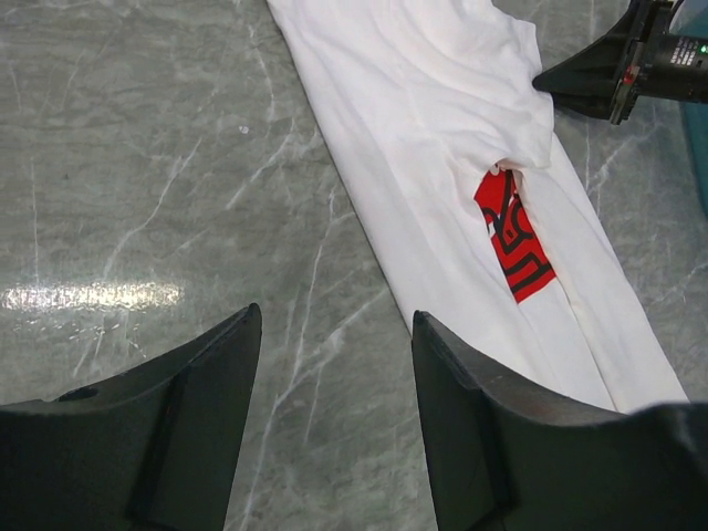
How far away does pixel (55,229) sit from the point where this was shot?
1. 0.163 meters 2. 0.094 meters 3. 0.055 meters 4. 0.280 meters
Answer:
4
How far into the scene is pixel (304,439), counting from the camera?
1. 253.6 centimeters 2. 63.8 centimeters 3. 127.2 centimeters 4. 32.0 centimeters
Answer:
4
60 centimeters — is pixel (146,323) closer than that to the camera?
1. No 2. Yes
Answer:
2
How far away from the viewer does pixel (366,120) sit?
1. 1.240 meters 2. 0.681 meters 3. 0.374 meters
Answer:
3
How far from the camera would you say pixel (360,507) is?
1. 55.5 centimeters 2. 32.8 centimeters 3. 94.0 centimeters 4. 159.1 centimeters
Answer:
2
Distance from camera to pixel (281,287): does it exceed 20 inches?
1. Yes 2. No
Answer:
2
